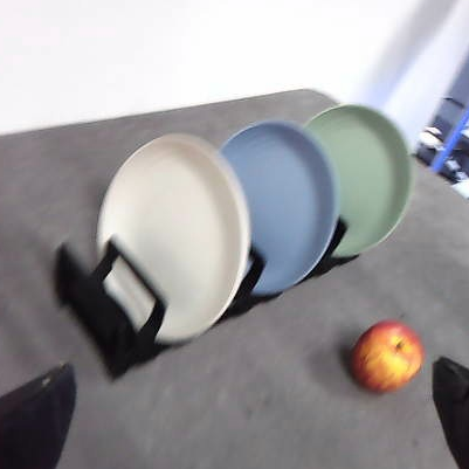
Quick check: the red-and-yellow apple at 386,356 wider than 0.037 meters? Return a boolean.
True
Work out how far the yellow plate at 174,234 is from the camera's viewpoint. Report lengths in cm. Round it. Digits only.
57
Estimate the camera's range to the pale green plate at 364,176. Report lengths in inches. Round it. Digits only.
28
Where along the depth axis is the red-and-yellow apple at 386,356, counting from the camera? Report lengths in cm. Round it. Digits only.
57
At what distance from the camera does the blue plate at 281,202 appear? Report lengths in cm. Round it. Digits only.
63
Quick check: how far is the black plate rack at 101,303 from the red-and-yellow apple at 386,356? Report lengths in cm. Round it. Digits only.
30
